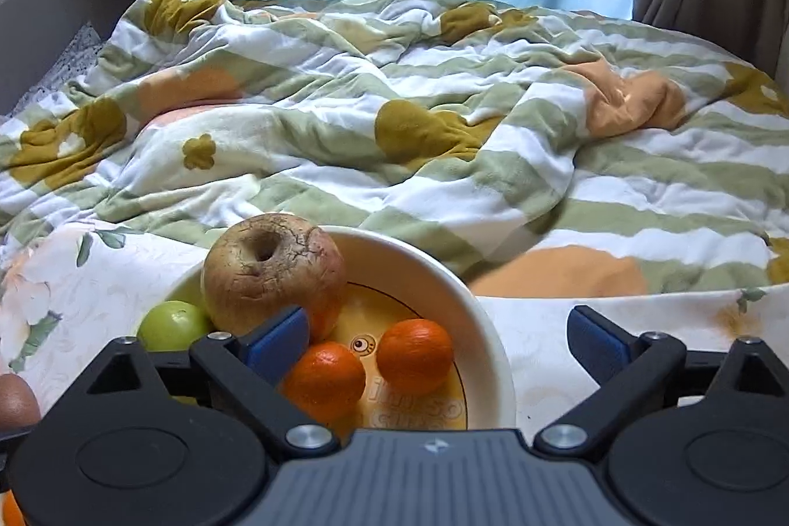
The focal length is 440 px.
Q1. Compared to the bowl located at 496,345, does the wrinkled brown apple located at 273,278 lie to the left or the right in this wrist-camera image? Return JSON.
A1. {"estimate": "left"}

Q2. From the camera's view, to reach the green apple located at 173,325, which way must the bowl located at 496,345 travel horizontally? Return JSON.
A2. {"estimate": "left"}

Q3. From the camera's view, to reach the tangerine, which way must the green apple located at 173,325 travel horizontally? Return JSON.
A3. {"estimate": "right"}

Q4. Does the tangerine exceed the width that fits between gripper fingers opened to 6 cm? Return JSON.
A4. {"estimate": false}

